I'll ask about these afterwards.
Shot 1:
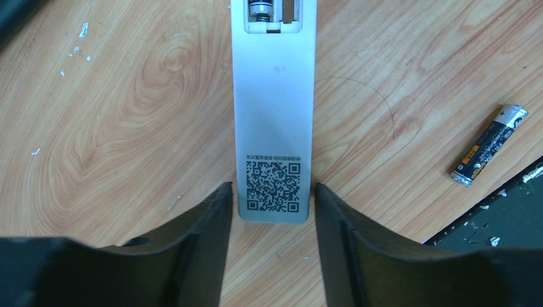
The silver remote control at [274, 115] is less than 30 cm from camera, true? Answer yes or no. Yes.
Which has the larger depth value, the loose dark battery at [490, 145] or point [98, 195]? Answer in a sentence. The farther one is point [98, 195].
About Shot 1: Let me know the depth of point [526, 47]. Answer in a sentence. Point [526, 47] sits about 12.4 cm away.
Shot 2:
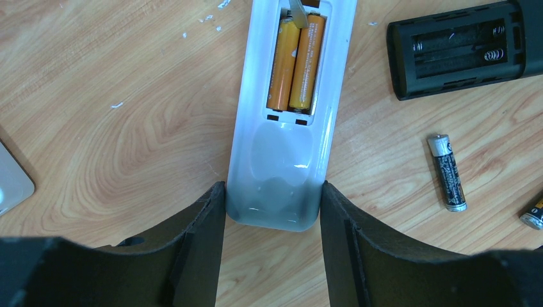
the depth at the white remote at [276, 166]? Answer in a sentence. The camera is 13.8 cm from the white remote at [276, 166].
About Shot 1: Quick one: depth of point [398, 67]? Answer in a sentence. It's about 13.1 cm away.
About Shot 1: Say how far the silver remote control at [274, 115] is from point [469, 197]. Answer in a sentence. It comes to 11.2 cm.
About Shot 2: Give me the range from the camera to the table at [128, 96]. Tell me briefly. Roughly 14.7 cm from the viewpoint.
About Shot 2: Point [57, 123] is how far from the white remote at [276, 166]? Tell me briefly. 12.1 cm
